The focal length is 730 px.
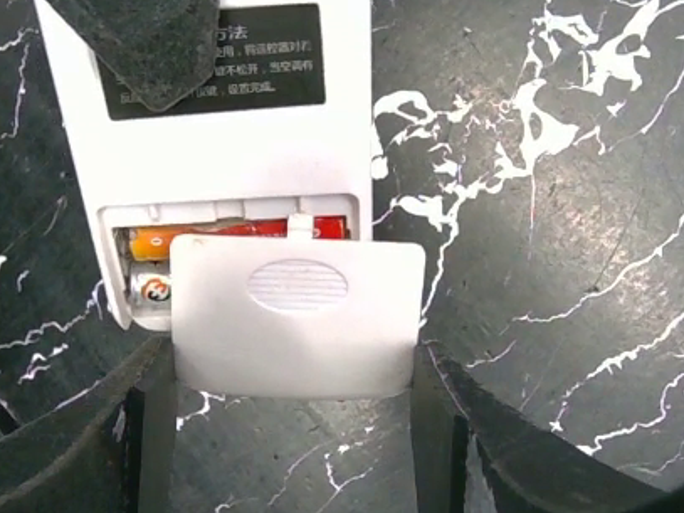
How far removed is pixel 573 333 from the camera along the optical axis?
27.7cm

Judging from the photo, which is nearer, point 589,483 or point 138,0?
point 589,483

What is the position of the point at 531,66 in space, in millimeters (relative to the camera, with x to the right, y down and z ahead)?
(69, -69, 268)

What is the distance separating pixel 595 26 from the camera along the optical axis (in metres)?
0.264

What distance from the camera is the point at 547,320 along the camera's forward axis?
0.278 m

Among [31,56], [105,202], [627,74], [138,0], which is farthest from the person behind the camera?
[31,56]

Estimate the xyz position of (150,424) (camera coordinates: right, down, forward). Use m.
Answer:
(-0.028, 0.025, 0.108)

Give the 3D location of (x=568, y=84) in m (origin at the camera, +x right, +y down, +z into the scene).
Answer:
(0.083, -0.062, 0.267)

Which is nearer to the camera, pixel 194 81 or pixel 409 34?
pixel 194 81

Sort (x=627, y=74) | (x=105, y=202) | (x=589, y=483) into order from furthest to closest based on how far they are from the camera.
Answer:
(x=627, y=74) → (x=105, y=202) → (x=589, y=483)

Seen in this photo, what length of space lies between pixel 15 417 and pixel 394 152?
195 mm

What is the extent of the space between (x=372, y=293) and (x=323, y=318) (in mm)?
11

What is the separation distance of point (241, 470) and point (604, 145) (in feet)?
0.626

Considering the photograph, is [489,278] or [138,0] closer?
[138,0]

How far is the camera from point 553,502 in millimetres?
63

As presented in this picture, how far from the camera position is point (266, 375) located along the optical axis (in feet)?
0.477

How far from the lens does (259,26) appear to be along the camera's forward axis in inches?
4.51

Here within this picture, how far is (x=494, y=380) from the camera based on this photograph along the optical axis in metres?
0.283

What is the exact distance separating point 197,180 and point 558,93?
0.180 meters

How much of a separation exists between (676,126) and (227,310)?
0.198 m

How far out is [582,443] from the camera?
0.281 m

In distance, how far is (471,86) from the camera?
10.66 inches

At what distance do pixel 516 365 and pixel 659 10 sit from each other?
13.9 cm
